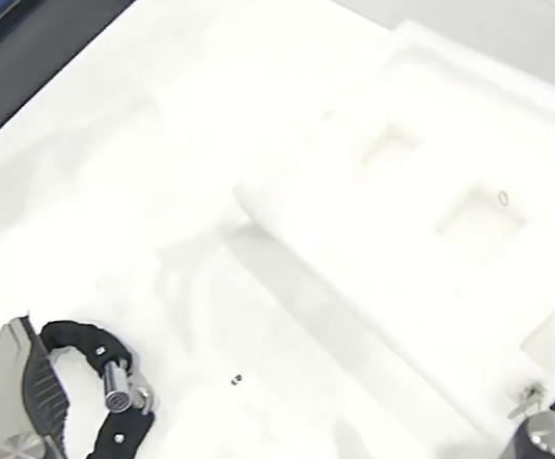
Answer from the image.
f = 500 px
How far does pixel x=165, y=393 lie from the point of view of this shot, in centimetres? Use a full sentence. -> Pixel x=165, y=393 sits 38.7 cm from the camera.
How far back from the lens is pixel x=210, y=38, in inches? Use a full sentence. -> In camera coordinates, pixel x=210, y=38 has a depth of 22.2 in.
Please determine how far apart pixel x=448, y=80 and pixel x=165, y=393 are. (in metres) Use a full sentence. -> Measured in 3D, the distance from pixel x=448, y=80 to pixel x=165, y=393 is 0.328 m.
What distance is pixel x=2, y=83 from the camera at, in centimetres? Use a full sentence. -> The depth of pixel x=2, y=83 is 111.5 cm.
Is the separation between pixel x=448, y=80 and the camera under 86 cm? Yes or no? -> yes
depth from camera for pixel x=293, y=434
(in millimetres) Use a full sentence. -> The range from the camera to pixel x=293, y=434 is 335 mm.
